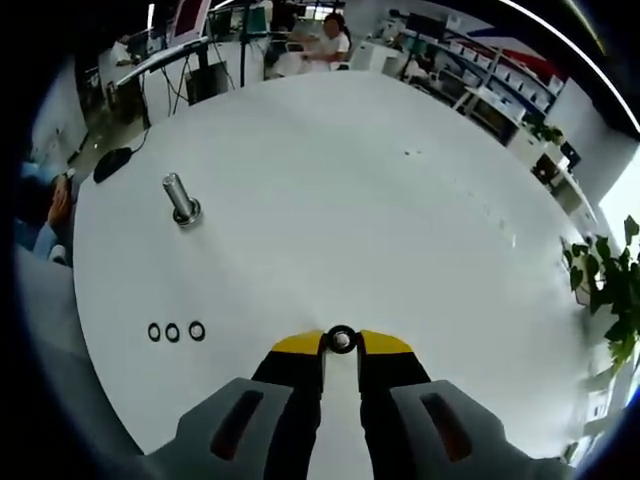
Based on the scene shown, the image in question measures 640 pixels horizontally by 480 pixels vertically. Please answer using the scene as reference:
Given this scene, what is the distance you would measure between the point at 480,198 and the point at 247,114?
48.3 cm

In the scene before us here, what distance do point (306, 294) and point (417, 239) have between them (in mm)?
146

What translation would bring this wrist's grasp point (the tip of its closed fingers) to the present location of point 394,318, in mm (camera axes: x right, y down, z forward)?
(46, 22, 60)

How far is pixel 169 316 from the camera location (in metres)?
0.148

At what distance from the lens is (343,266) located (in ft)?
0.686

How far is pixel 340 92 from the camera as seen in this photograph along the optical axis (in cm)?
47.8

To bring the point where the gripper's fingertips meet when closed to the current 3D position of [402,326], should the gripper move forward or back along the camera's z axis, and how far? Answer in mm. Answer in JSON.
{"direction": "forward", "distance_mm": 56}

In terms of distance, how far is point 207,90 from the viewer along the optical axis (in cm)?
141.1

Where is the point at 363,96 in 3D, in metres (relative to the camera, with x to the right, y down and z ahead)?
(0.080, -0.389, 0.483)

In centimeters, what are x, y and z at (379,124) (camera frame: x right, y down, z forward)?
(9.5, -24.0, 39.4)

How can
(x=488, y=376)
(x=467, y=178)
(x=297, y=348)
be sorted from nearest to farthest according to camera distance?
(x=297, y=348) < (x=488, y=376) < (x=467, y=178)

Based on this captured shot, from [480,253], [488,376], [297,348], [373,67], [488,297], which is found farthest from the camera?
[373,67]

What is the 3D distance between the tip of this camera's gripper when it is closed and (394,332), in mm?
76

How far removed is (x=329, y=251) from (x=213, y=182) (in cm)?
18.0

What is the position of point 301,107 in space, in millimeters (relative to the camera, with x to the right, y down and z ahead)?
(-70, -279, 387)

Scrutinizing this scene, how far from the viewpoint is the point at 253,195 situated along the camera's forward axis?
0.783 feet

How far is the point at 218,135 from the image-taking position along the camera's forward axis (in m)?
0.300

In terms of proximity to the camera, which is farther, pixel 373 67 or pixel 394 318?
pixel 373 67

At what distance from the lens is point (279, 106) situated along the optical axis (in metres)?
0.380

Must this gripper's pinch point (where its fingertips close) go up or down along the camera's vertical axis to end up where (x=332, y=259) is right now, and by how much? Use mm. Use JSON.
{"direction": "up", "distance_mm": 34}

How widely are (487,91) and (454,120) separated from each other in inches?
100.08

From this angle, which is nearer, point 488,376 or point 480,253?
point 488,376

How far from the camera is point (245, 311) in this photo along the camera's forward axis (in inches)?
6.65

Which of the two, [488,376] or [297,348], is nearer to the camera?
[297,348]

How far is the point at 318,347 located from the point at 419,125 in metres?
0.527

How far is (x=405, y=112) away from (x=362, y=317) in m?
0.527

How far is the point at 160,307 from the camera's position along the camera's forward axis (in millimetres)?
149
